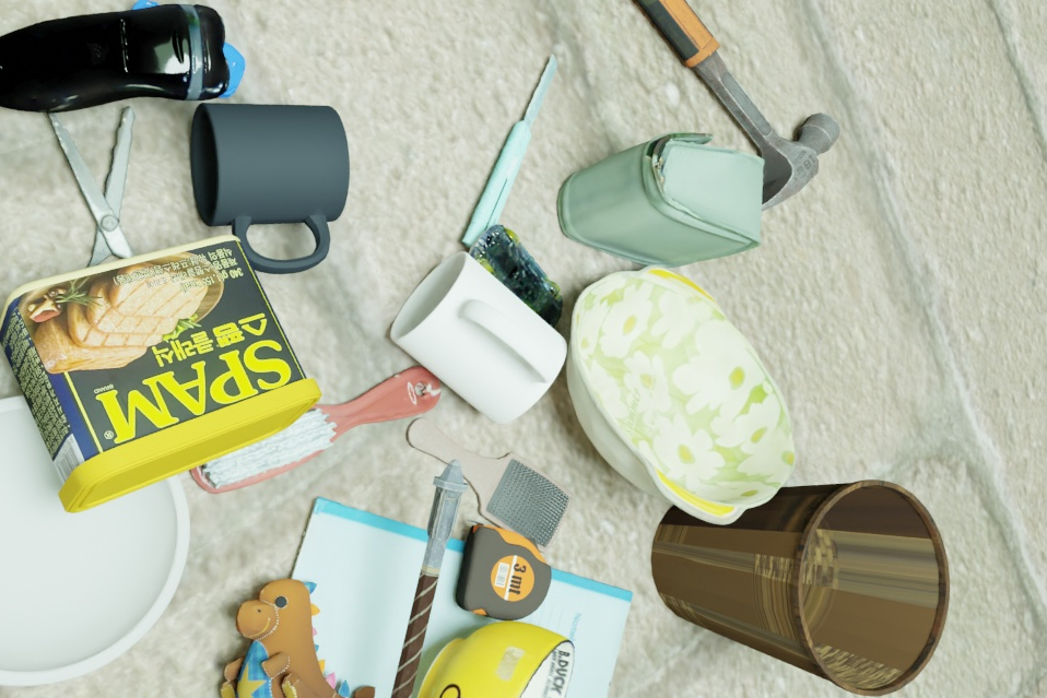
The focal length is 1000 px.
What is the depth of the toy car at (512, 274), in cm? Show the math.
Opposite edges: (480, 235), (562, 307)
Actual size across the view ≈ 7.6 cm
Size in the image = sqrt((562 - 480)^2 + (307 - 235)^2) = 109 px
Depth = focal length * actual size / size in the image = 1000 * 7.6 / 109 = 69.7 cm
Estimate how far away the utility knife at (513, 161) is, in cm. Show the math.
Opposite edges: (553, 55), (469, 248)
Actual size across the view ≈ 15.1 cm
Size in the image = sqrt((553 - 469)^2 + (248 - 55)^2) = 210 px
Depth = focal length * actual size / size in the image = 1000 * 15.1 / 210 = 71.9 cm
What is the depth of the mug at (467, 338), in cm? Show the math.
Opposite edges: (417, 285), (547, 391)
Actual size across the view ≈ 10.7 cm
Size in the image = sqrt((547 - 417)^2 + (391 - 285)^2) = 168 px
Depth = focal length * actual size / size in the image = 1000 * 10.7 / 168 = 63.7 cm
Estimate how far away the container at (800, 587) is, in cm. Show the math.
Opposite edges: (655, 587), (949, 587)
Actual size across the view ≈ 20.4 cm
Size in the image = 949 - 655 = 294 px
Depth = focal length * actual size / size in the image = 1000 * 20.4 / 294 = 69.4 cm
